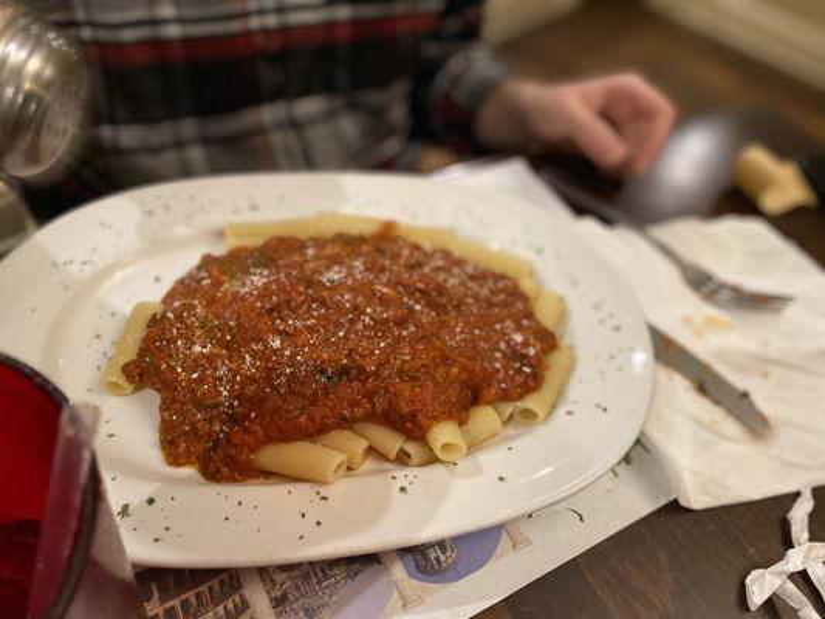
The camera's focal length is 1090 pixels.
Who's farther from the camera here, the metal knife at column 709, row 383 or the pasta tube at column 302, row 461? It's the metal knife.
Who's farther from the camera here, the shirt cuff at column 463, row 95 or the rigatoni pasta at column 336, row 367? It's the shirt cuff.
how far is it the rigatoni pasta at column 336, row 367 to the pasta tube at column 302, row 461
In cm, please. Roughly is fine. Straight line: 5 centimeters.
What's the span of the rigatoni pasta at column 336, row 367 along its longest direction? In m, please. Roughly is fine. My estimate is 0.22 meters.
